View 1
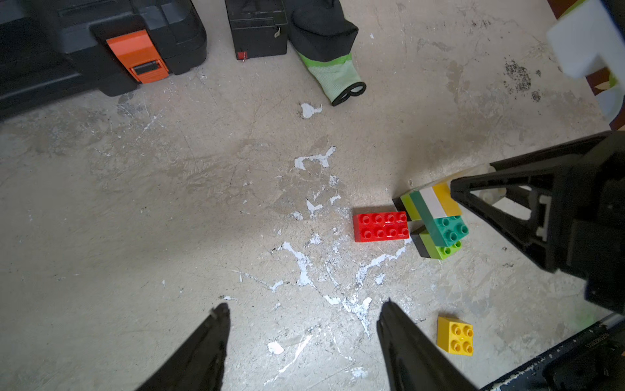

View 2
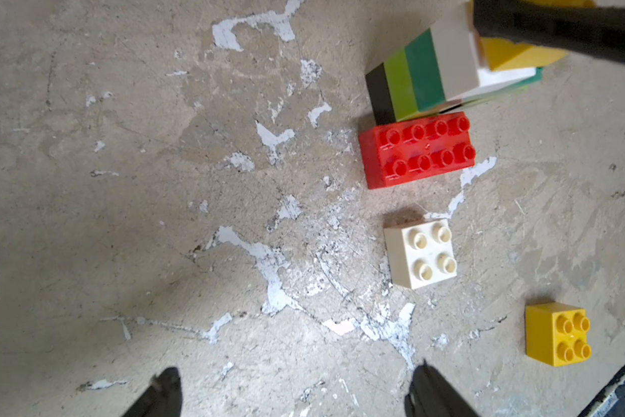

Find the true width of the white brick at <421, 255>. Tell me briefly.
About 36 millimetres.
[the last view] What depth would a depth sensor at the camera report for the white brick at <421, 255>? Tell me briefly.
187 millimetres from the camera.
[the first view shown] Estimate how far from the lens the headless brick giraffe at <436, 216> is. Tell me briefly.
I'd say 220 millimetres.
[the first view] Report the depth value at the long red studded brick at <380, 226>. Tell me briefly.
265 millimetres from the camera.
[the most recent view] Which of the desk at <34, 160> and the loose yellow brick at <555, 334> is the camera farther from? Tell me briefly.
The loose yellow brick is farther.
